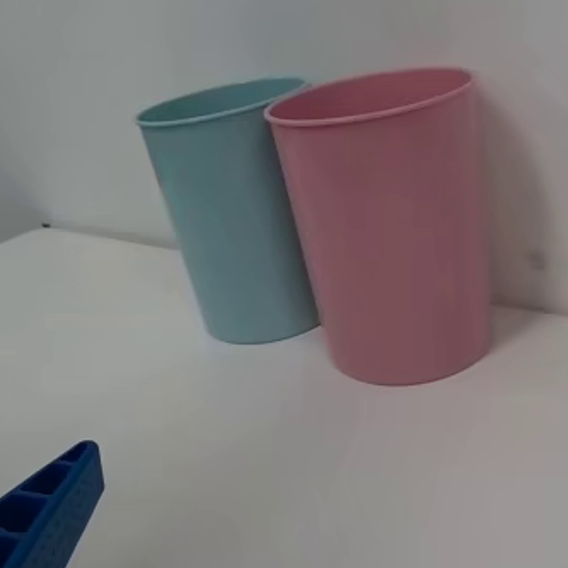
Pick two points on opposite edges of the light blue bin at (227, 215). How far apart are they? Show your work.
Real span: about 26.8 cm
Opposite edges: (218, 88), (263, 343)
Apparent span = sqrt((263 - 218)^2 + (343 - 88)^2) = 259 px
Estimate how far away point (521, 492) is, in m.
0.416
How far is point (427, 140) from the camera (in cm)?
46.2
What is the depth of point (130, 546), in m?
0.433
